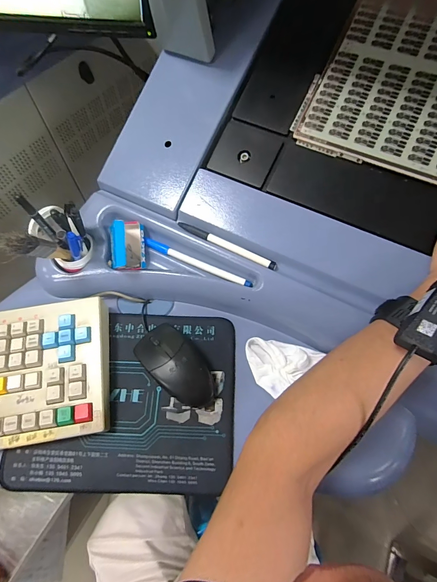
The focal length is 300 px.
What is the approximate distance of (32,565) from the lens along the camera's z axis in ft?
1.672

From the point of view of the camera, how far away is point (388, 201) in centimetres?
35.0

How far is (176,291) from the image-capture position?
15.92 inches

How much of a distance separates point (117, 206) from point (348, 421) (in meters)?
0.356

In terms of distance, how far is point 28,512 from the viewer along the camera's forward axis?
0.391 metres

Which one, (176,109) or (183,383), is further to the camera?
(176,109)

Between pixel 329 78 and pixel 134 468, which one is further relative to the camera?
pixel 329 78

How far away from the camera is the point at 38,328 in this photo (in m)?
0.355

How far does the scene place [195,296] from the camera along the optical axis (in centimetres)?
40.5

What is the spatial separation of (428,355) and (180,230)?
0.289 meters

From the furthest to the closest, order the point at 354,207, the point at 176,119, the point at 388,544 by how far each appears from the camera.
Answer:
the point at 388,544 > the point at 176,119 > the point at 354,207

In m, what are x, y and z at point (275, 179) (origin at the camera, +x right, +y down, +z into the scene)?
(0.069, -0.137, 0.373)

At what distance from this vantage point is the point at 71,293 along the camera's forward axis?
40.7 centimetres

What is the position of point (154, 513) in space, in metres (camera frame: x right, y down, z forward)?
(-0.106, 0.368, 0.485)

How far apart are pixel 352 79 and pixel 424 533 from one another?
121.9 centimetres

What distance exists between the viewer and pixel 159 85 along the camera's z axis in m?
0.403

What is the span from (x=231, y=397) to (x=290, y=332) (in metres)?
0.110

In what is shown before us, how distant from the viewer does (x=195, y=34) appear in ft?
1.186

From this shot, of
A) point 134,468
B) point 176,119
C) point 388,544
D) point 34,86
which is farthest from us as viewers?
point 388,544

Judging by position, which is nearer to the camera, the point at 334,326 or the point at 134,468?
the point at 134,468

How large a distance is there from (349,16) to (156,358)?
474mm

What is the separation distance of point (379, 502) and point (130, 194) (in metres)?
1.166

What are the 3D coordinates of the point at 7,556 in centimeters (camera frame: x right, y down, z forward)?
(-27.4, 34.6, 37.7)
